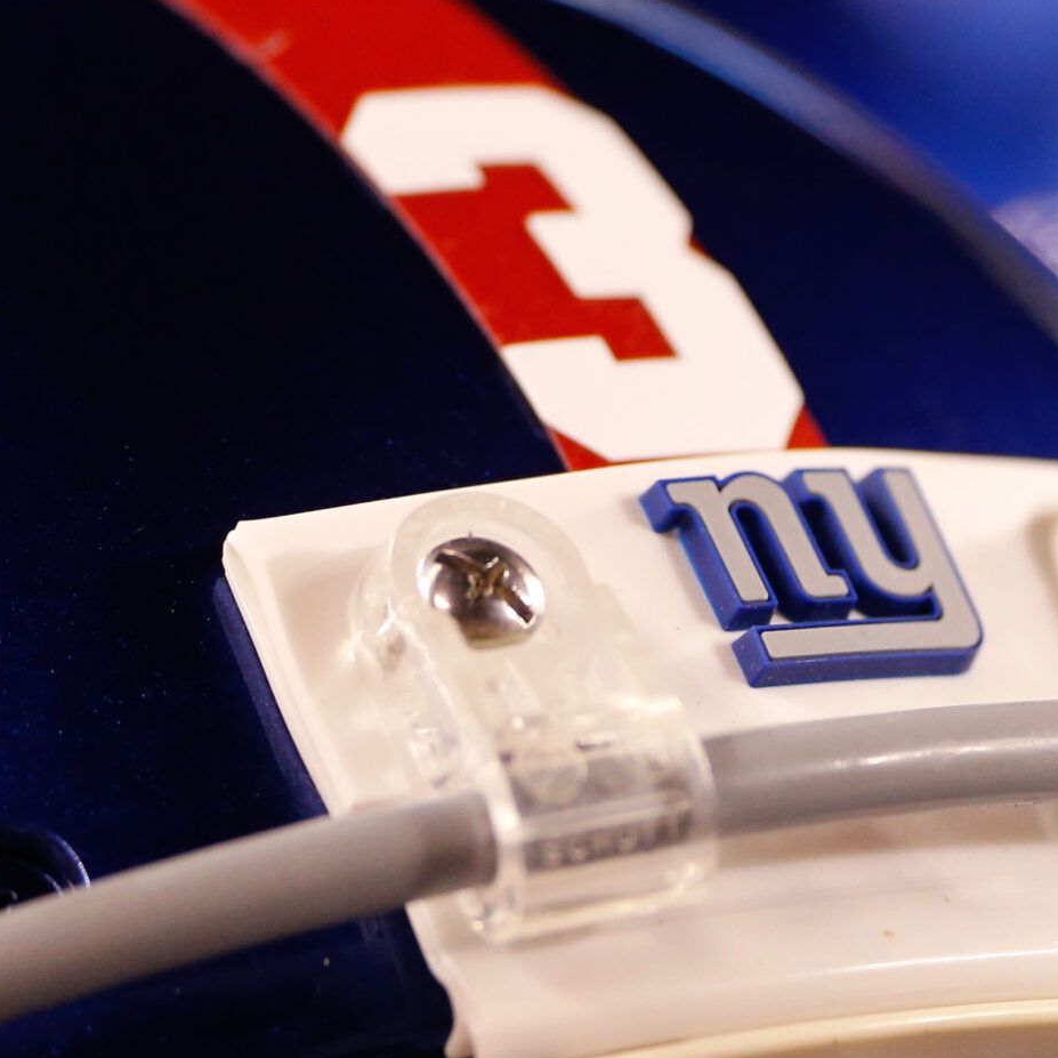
the ny logo longest visible dimension (centimeters): 3
the clear plastic clip at column 536, row 717 width, estimated (centimeters): 2
farther of the number 3 decal and the clear plastic clip at column 536, row 717: number 3 decal
